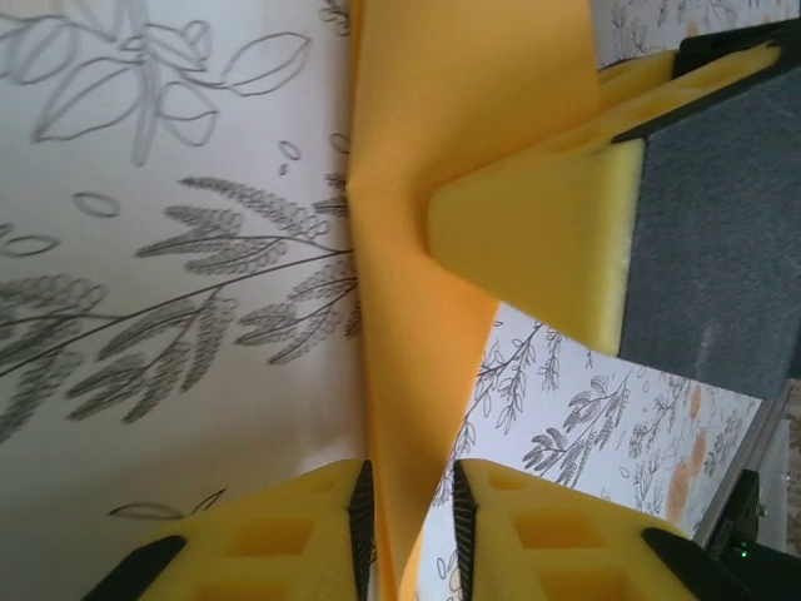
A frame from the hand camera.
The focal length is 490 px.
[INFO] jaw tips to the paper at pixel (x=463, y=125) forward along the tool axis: 0.036 metres
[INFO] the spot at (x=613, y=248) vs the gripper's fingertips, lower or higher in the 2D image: higher
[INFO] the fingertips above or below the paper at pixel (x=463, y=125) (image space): below
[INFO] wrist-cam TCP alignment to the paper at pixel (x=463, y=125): right by 0.010 metres, then up by 0.061 metres
